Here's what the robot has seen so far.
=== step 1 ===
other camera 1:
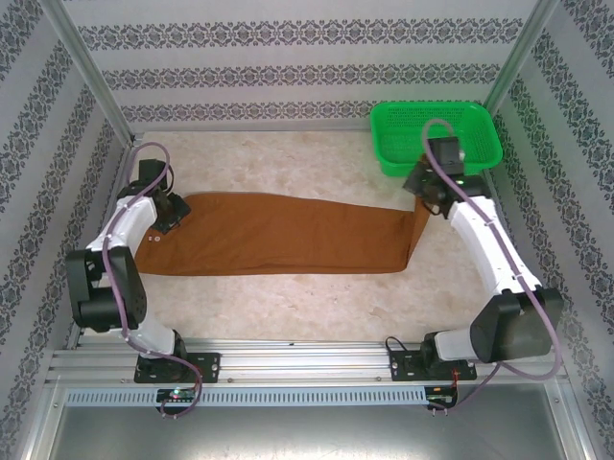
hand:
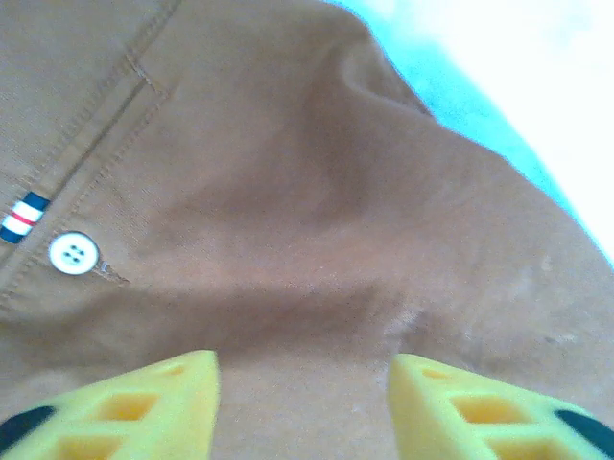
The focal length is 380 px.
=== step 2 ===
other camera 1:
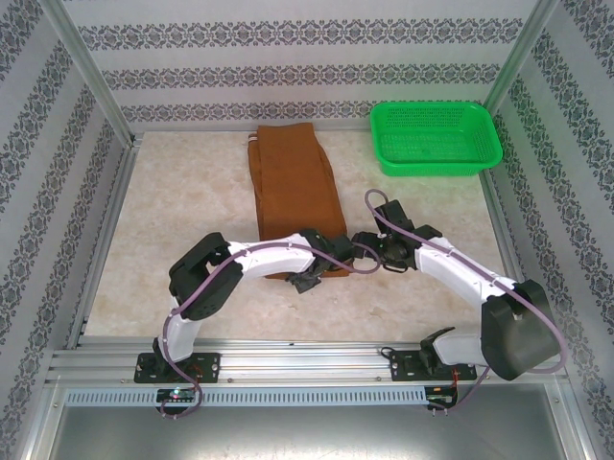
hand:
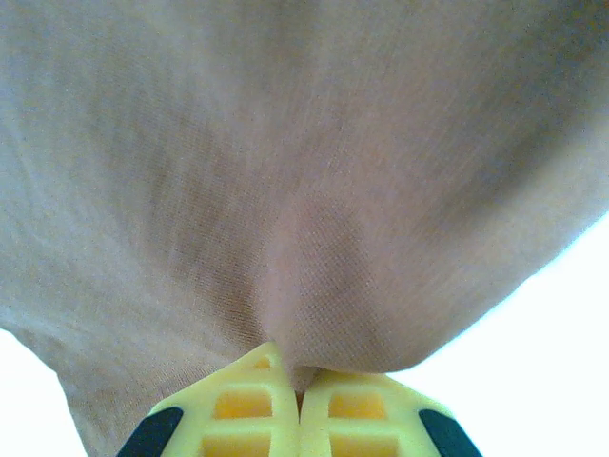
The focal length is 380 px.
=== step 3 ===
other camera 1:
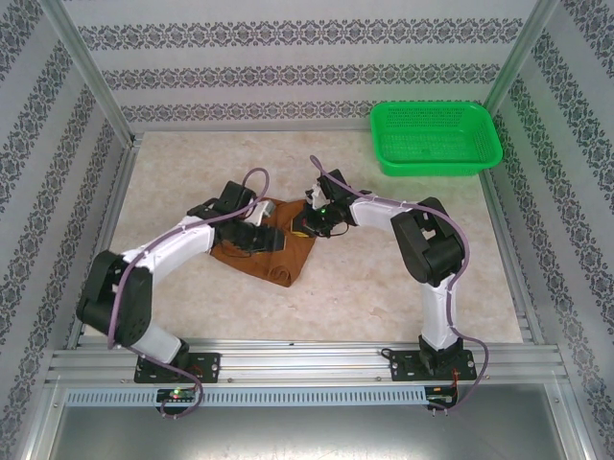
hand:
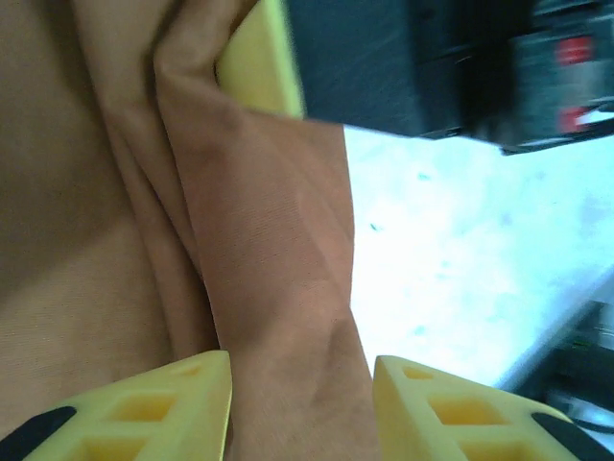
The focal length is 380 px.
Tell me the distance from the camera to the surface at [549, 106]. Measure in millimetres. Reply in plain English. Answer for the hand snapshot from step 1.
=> Depth: 205 mm.
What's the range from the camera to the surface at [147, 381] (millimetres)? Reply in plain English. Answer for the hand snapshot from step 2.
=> It's roughly 159 mm from the lens.
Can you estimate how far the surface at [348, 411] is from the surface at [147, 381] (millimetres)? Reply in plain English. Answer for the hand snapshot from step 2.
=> Somewhere around 118 mm.
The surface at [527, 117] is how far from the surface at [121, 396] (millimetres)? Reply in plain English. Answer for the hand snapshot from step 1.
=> Best guess: 225 mm.
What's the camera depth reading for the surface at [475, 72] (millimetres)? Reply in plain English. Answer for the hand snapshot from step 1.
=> Roughly 193 mm from the viewpoint.
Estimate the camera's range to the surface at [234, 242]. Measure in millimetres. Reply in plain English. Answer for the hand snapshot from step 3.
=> Looks like 126 mm.
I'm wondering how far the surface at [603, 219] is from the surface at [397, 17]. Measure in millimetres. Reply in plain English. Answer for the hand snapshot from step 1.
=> Looks like 169 mm.
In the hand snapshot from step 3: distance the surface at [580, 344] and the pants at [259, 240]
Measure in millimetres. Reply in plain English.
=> Estimated: 459 mm.
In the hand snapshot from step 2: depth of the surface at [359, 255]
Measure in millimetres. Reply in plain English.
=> I'd estimate 86 mm.
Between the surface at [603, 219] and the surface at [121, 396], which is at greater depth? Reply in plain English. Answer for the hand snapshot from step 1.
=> Probably the surface at [603, 219].
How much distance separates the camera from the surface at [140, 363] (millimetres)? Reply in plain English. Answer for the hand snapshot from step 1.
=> That's 148 mm.
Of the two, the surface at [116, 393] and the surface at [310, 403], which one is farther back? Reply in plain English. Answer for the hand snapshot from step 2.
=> The farther one is the surface at [116, 393].
